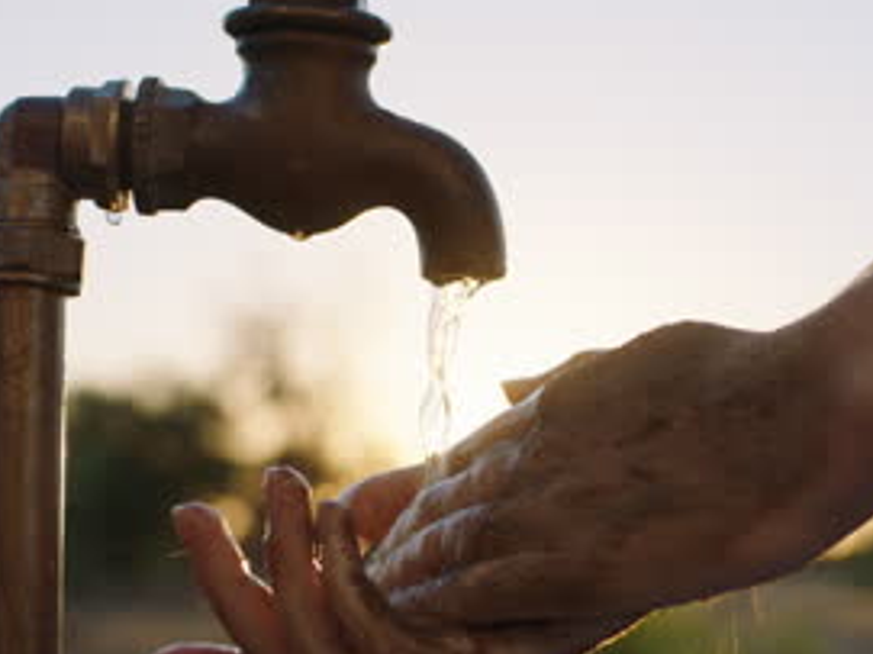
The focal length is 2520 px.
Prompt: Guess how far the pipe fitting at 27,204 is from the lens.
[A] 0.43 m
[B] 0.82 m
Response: B

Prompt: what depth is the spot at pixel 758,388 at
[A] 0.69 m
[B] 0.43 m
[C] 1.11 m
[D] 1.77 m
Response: A

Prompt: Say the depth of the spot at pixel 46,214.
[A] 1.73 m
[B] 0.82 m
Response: B

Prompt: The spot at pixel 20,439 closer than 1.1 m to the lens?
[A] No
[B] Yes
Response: B

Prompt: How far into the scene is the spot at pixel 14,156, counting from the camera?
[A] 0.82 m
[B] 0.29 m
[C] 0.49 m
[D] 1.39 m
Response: A

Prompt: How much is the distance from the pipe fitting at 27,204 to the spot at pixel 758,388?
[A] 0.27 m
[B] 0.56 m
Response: A

